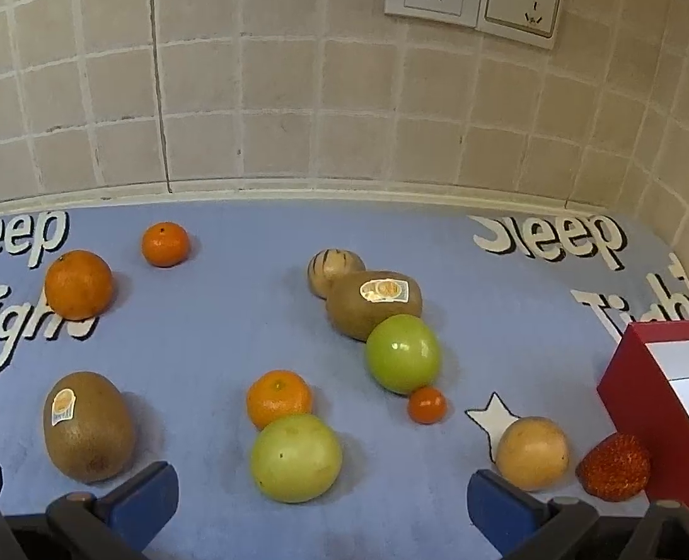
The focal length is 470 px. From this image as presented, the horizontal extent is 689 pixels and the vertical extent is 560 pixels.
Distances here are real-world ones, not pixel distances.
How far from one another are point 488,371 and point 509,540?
23.7 cm

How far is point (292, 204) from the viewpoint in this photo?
47.2 centimetres

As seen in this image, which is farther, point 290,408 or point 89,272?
point 89,272

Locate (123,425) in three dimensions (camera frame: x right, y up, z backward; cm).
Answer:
(-12.1, -7.6, -22.7)

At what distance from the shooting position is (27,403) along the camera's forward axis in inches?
10.25

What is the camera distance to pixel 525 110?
1.469 ft

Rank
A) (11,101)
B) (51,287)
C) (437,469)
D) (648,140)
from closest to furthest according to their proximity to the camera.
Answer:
1. (437,469)
2. (51,287)
3. (11,101)
4. (648,140)

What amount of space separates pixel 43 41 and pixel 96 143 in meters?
0.13

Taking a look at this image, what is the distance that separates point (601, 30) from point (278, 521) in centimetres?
52.6

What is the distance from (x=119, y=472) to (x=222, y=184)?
31.6 centimetres

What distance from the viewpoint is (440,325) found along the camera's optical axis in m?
0.36

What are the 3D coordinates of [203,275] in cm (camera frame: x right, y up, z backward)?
(-11.8, 0.5, -38.5)

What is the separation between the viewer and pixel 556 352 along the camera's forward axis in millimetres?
347

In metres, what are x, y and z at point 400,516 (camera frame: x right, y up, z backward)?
(0.031, -0.126, -0.230)

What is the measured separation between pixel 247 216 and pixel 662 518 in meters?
0.43

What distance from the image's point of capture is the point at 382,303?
1.049 feet

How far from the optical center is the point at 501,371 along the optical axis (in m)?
0.33

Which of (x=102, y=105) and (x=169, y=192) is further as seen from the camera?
(x=169, y=192)

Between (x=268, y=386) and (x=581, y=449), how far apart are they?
0.694 ft

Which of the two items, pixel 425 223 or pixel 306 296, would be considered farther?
pixel 425 223

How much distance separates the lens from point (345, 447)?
0.27 meters

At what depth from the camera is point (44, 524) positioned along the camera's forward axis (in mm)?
68

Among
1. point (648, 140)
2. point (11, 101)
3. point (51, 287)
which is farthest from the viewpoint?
point (648, 140)
